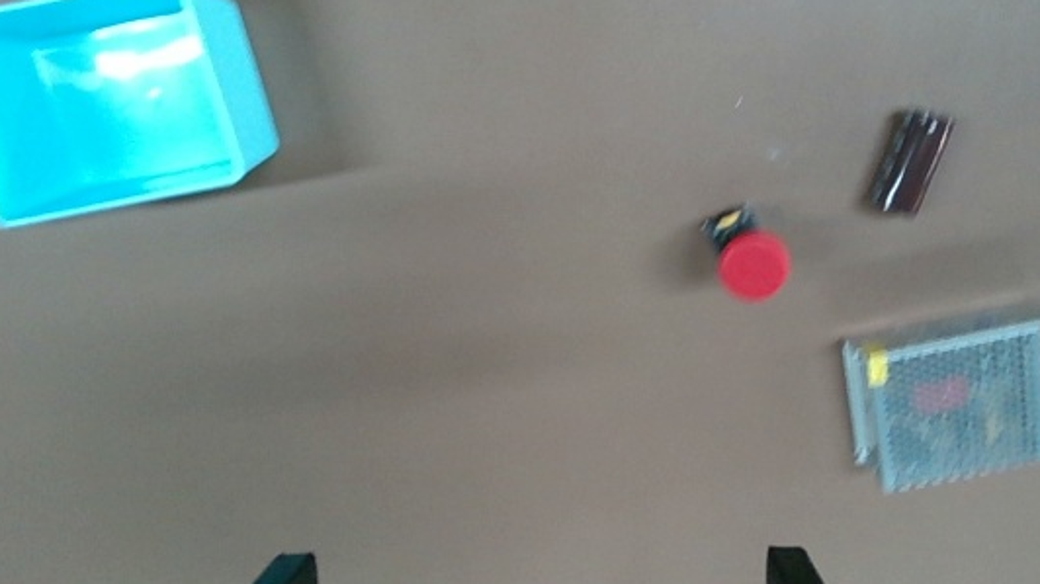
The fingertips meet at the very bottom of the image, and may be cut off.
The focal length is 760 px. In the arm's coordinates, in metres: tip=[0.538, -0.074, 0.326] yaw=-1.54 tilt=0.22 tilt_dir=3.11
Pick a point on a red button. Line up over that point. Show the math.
Red button: pixel (755, 262)
Going straight down, the gripper lands at: (584, 219)
Gap right in the picture ≈ 0.096 m
Gap up in the picture ≈ -0.009 m
Picture right, in the arm's axes = (cos(yaw), sin(yaw)) = (cos(-1.54), sin(-1.54)) = (0.031, -1.000)
Picture up, in the arm's axes = (-sin(yaw), cos(yaw)) = (1.000, 0.031)
Move = gap right × picture right + gap up × picture up = 0.096 × (0.031, -1.000) + (-0.009) × (1.000, 0.031) = (-0.006, -0.096) m
Goal = tip + move = (0.538, -0.074) + (-0.006, -0.096) = (0.532, -0.170) m
Length of the move = √((-0.006)² + (-0.096)²) = 0.096 m
Already lined up (within 0.02 m)? 0.096 ≥ 0.02, so no
